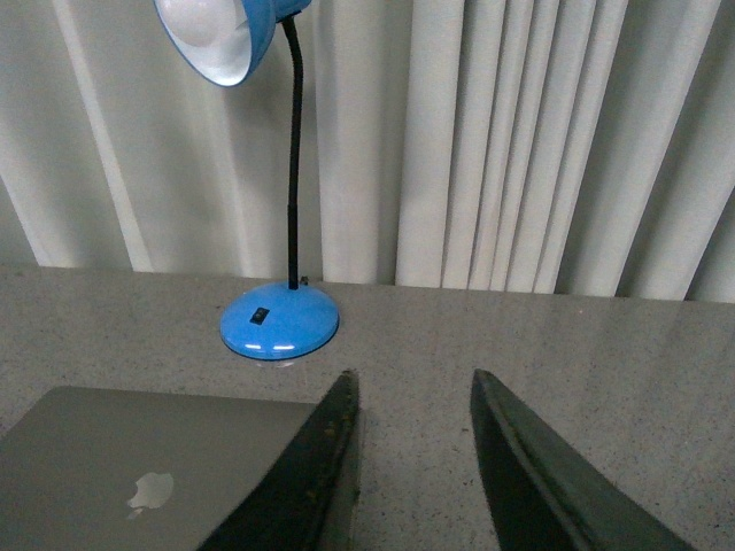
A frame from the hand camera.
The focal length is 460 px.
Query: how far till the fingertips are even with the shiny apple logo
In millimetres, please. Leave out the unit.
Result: 143
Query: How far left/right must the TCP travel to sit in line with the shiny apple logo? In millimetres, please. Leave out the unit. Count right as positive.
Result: -173
